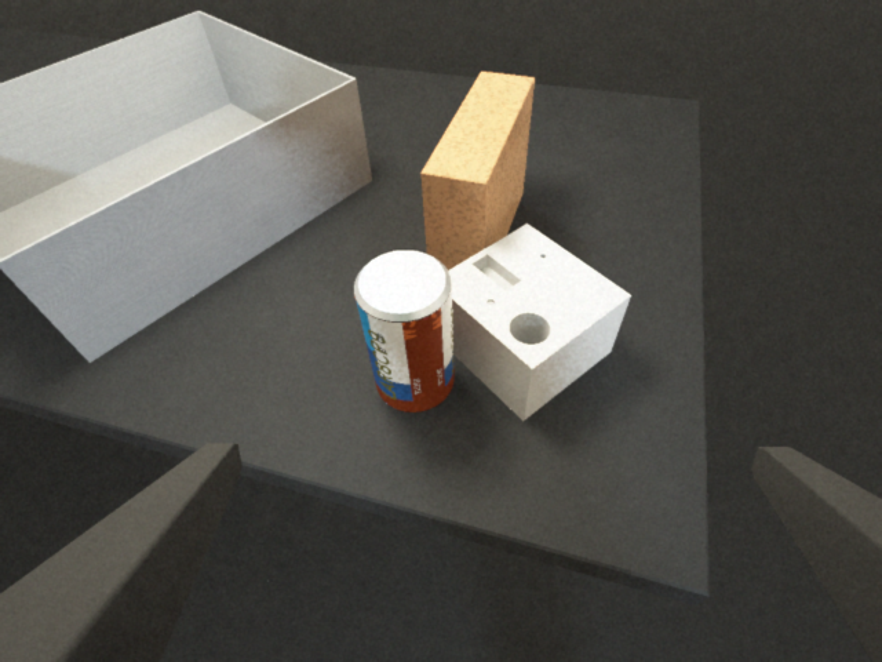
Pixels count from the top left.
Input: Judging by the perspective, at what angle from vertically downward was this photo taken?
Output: ~39 degrees
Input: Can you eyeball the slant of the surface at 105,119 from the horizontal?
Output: ~90 degrees
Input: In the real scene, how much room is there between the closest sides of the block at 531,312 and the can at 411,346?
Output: ~1.0 cm
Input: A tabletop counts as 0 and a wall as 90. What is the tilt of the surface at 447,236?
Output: ~90 degrees
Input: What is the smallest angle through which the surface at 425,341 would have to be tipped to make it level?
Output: ~90 degrees
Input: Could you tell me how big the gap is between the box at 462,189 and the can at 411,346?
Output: ~7.1 cm
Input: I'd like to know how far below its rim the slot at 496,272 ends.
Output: ~1.3 cm
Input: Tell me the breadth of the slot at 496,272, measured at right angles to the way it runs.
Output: ~1.8 cm
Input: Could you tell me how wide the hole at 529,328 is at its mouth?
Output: ~3.0 cm
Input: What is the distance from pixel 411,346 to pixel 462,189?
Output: ~13.7 cm
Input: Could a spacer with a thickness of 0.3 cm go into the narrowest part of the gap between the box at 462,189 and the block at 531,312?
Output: yes
